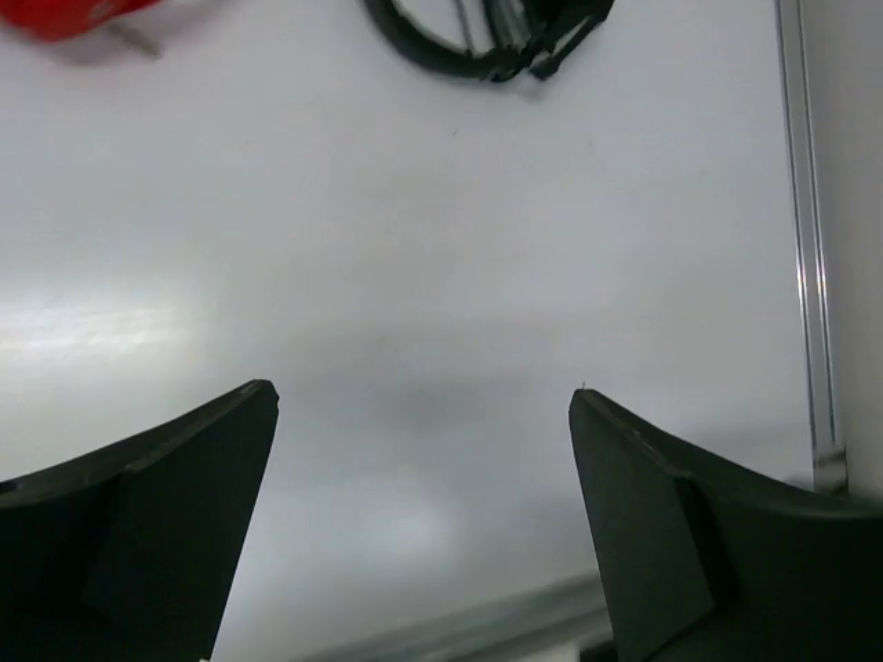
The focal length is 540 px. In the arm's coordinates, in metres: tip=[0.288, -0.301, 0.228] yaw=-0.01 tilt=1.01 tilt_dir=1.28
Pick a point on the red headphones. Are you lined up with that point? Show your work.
Red headphones: pixel (47, 24)
Where the gripper would land, going straight down: (298, 382)
Error right in the image ~ -0.137 m
Error up in the image ~ 0.186 m
Image right, in the arm's axes = (cos(yaw), sin(yaw)) = (cos(-0.01), sin(-0.01)) = (1.000, -0.010)
Image up, in the arm's axes = (-sin(yaw), cos(yaw)) = (0.010, 1.000)
Move = error right * image right + error up * image up = -0.137 * (1.000, -0.010) + 0.186 * (0.010, 1.000) = (-0.135, 0.187) m
Goal = tip + move = (0.288, -0.301) + (-0.135, 0.187) = (0.153, -0.114) m
Length of the move = sqrt((-0.135)**2 + 0.187**2) = 0.231 m
Lined up (within 0.02 m)? 0.231 >= 0.02, so no
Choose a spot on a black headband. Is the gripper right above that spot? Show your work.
Black headband: pixel (529, 31)
Where the gripper would land, going straight down: (298, 382)
Error right in the image ~ 0.148 m
Error up in the image ~ 0.251 m
Image right, in the arm's axes = (cos(yaw), sin(yaw)) = (cos(-0.01), sin(-0.01)) = (1.000, -0.010)
Image up, in the arm's axes = (-sin(yaw), cos(yaw)) = (0.010, 1.000)
Move = error right * image right + error up * image up = 0.148 * (1.000, -0.010) + 0.251 * (0.010, 1.000) = (0.151, 0.250) m
Goal = tip + move = (0.288, -0.301) + (0.151, 0.250) = (0.439, -0.051) m
Length of the move = sqrt(0.151**2 + 0.250**2) = 0.292 m
Lined up (within 0.02 m)? 0.292 >= 0.02, so no
